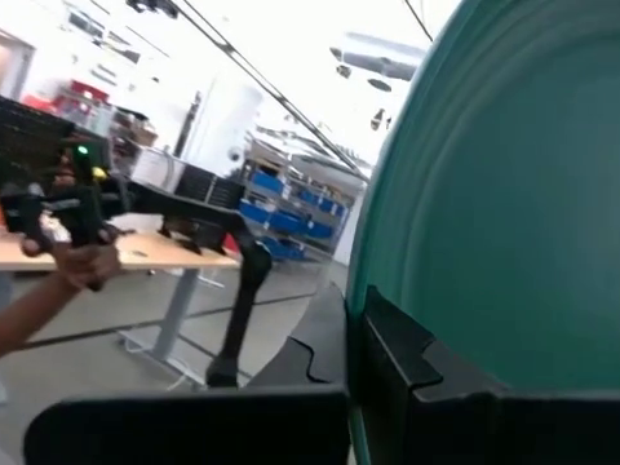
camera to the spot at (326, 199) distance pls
It's roughly 4.81 meters from the lens.
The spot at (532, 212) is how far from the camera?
It's 0.14 meters away.
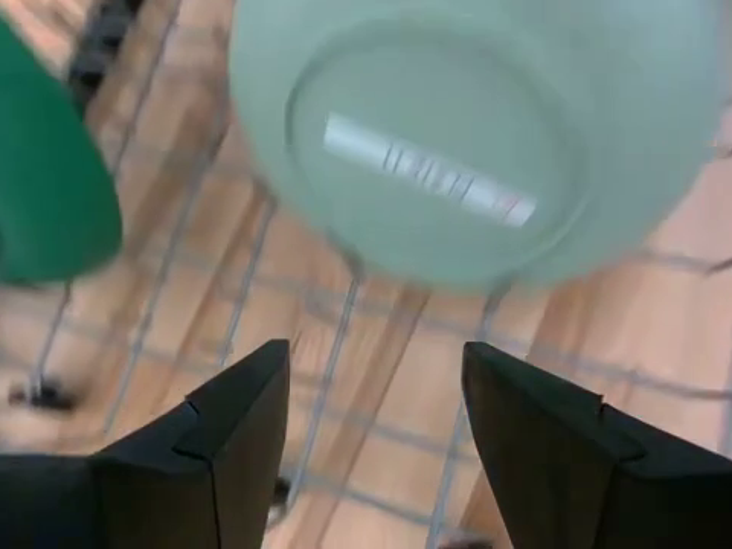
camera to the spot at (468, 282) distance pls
It's roughly 0.22 meters from the lens.
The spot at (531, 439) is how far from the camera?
It's 0.08 meters away.
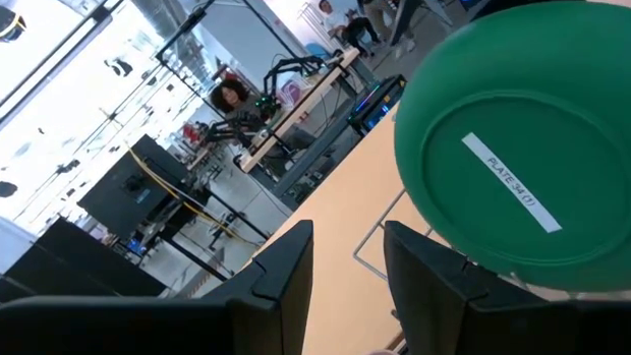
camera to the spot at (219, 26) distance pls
It's roughly 2.84 meters from the lens.
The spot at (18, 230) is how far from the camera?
It's 3.54 meters away.
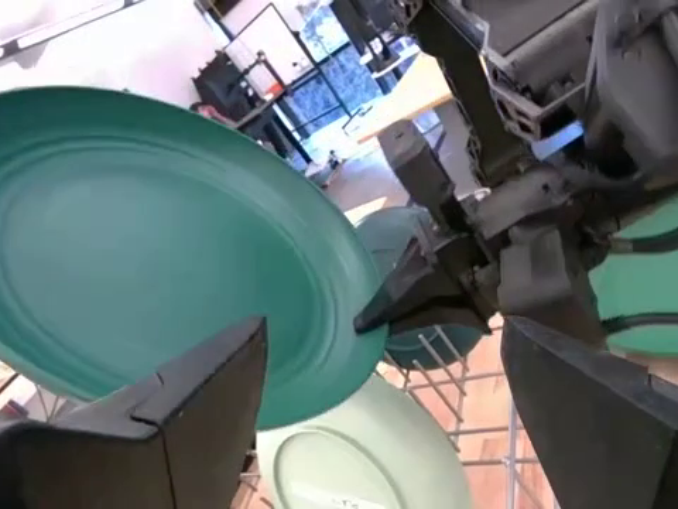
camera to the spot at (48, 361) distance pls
It's roughly 0.17 meters from the lens.
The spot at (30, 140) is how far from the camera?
It's 0.22 meters away.
